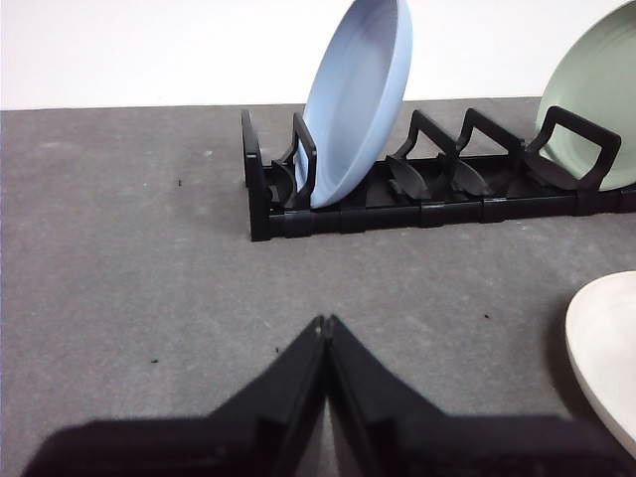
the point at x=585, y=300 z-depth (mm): 293
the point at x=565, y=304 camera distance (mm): 328
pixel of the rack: x=417, y=204
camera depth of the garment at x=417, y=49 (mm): Not in the image
